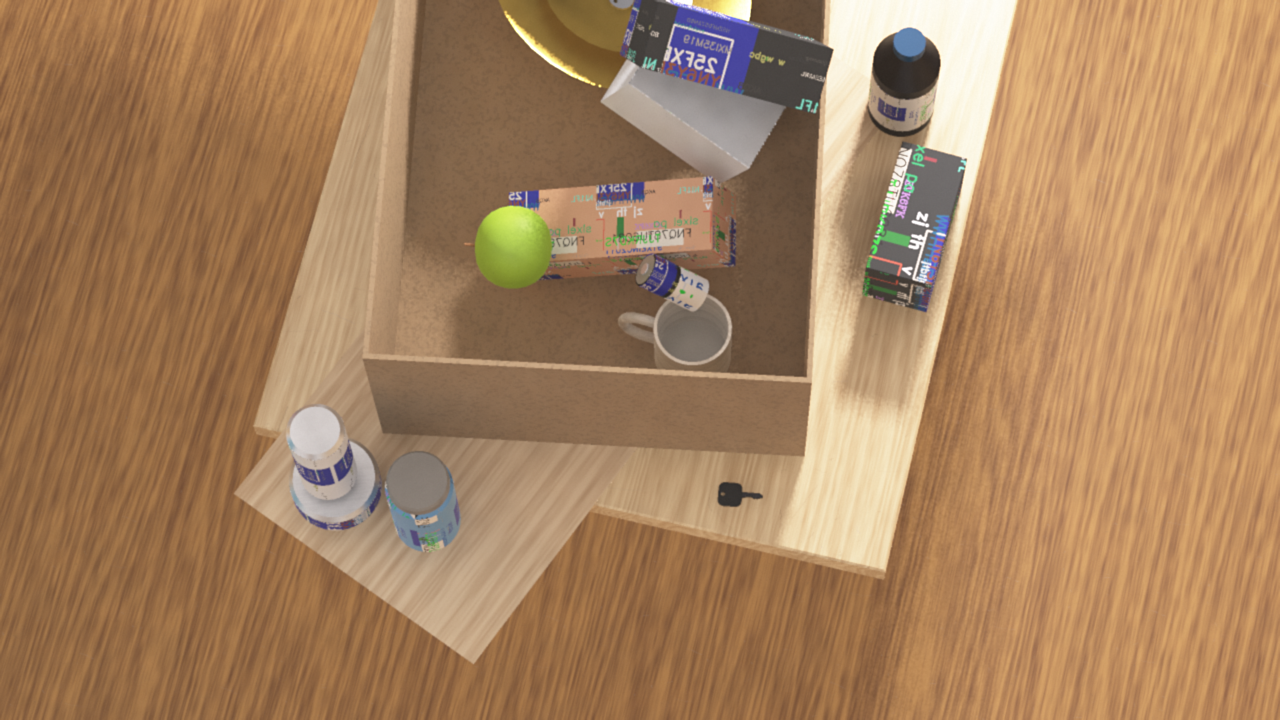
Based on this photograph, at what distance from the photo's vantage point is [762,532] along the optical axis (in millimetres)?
3351

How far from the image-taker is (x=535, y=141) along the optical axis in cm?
347.8

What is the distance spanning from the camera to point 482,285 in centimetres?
343.1

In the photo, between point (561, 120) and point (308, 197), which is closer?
point (561, 120)

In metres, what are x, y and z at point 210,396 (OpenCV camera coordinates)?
(-0.516, 0.044, 4.296)

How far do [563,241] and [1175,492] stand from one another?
1166 mm

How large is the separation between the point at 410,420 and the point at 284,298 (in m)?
1.023

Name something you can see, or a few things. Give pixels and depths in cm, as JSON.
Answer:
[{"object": "jar", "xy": [422, 501], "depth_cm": 322.6}, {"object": "box", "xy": [914, 226], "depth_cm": 336.6}]

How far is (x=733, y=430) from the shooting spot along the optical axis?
3.311m

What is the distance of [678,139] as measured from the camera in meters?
3.333

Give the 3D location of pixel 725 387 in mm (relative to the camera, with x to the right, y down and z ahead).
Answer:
(76, 25, 3193)

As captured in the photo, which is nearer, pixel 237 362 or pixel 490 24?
pixel 490 24

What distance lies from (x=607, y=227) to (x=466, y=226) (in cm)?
17.6

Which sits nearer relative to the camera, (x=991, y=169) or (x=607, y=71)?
(x=607, y=71)

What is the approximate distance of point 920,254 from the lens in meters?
3.356

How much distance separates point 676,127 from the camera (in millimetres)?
3309

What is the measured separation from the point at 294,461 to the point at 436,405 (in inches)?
5.54

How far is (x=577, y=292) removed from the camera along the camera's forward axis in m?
3.427
